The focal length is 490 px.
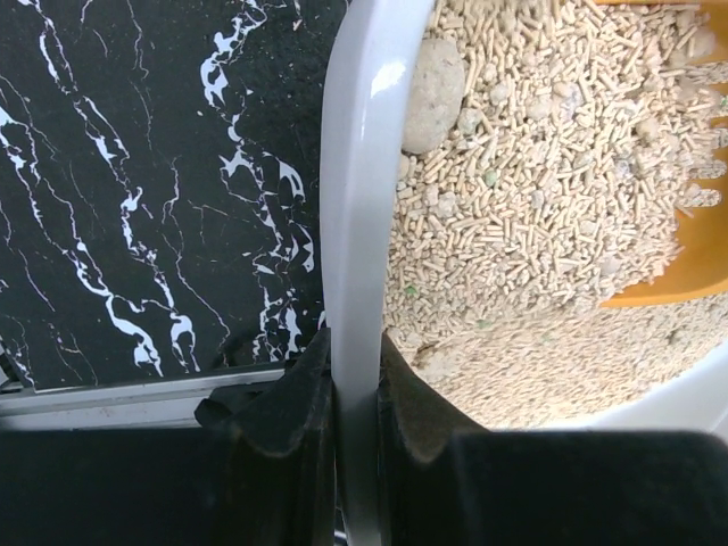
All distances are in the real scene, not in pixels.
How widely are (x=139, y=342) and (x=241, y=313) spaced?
3.70 inches

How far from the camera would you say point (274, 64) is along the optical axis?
293 millimetres

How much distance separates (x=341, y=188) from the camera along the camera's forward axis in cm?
8.5

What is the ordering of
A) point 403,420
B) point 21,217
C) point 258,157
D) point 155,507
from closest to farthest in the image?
point 155,507
point 403,420
point 258,157
point 21,217

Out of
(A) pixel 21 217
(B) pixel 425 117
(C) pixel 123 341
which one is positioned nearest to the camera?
(B) pixel 425 117

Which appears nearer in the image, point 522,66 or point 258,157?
point 522,66

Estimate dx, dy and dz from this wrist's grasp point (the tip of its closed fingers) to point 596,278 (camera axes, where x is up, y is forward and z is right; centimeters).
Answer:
(1.7, 2.4, 8.4)

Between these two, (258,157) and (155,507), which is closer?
(155,507)

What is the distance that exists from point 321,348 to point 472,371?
94 mm

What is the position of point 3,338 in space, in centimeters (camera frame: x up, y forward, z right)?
(-5.4, 40.4, -29.9)

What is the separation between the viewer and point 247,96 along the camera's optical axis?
30.2 cm

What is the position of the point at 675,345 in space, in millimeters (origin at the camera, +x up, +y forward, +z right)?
(-30, 201, 129)

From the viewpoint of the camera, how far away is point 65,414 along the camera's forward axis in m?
0.435

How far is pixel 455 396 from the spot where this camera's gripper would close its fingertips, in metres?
0.071

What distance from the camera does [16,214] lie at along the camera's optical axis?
0.353 m

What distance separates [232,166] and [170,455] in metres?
0.310

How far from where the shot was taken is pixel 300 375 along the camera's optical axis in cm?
10.0

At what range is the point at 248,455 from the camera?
3.7 cm

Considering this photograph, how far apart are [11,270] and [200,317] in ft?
0.493

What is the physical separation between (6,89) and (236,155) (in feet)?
0.505

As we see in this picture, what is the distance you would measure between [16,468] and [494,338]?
0.554ft

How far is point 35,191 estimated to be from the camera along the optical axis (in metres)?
0.343

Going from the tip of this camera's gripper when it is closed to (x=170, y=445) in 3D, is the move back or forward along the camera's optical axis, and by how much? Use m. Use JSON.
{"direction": "back", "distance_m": 0.116}

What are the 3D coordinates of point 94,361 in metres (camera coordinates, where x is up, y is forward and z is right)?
(-0.073, 0.405, -0.223)

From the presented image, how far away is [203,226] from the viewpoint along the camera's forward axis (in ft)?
1.125

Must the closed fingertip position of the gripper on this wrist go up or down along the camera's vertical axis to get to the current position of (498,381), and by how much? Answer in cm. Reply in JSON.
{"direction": "down", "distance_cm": 2.5}

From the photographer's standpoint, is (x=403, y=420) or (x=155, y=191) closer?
(x=403, y=420)
